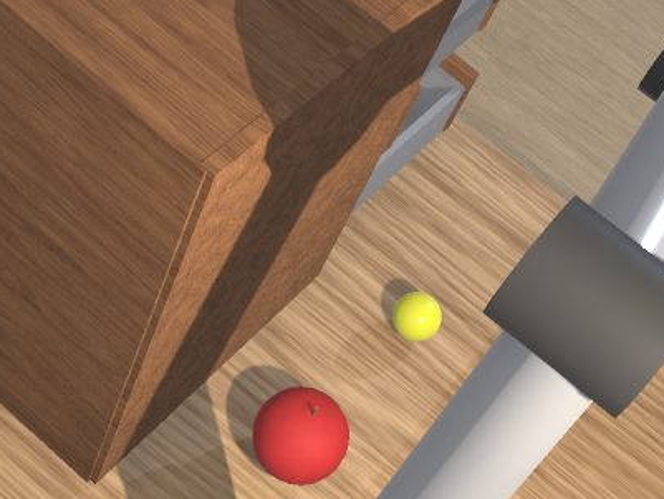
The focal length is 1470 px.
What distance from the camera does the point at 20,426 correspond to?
1.14 meters

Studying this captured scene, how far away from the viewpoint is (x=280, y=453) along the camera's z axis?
1132 millimetres

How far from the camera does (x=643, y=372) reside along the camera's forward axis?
2.291 feet

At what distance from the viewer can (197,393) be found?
1.20m

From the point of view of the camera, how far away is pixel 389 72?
99.4cm

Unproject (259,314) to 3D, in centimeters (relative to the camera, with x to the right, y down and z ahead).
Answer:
(-5.9, 5.2, 120.1)

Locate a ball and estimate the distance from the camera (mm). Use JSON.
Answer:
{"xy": [416, 315], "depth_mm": 1261}

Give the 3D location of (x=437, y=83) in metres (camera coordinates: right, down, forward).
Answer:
(0.100, -0.157, 1.384)

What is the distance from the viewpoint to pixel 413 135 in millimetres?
1323

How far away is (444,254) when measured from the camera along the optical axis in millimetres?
1359

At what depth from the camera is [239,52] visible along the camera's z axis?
87.8cm
